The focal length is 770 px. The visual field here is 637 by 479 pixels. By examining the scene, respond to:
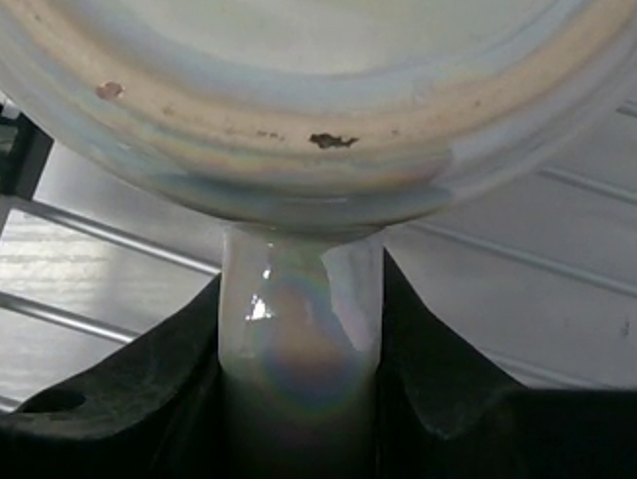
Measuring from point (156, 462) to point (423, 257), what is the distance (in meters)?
0.175

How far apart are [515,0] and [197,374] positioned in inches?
2.10

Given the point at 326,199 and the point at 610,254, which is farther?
the point at 610,254

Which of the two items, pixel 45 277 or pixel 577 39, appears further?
pixel 45 277

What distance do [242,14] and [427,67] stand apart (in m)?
0.019

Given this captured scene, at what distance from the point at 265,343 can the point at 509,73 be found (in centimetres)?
4.3

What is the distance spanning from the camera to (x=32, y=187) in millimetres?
176

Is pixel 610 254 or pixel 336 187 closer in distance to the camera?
pixel 336 187

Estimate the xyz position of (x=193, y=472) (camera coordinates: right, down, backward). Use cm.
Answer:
(-1.4, 2.5, -8.6)

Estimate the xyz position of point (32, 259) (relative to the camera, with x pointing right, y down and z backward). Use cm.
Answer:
(-8.7, 0.6, -23.7)

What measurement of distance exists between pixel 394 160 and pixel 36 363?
19.1 cm

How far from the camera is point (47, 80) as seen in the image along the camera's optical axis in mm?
73

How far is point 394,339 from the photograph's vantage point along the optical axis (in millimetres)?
99

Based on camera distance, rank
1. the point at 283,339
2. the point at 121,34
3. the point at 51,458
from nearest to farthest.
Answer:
the point at 51,458 < the point at 121,34 < the point at 283,339

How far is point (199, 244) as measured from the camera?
9.37 inches

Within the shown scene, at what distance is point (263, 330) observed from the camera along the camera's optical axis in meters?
0.093

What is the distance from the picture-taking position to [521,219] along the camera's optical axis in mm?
240

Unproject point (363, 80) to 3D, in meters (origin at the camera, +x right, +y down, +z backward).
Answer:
(0.004, -0.016, -0.074)

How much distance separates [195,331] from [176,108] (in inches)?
1.50

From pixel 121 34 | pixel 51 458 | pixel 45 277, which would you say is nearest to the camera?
pixel 51 458

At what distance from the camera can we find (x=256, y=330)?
0.094m

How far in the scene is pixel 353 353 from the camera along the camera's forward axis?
9.5 cm

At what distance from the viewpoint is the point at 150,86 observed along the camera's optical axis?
2.83 inches
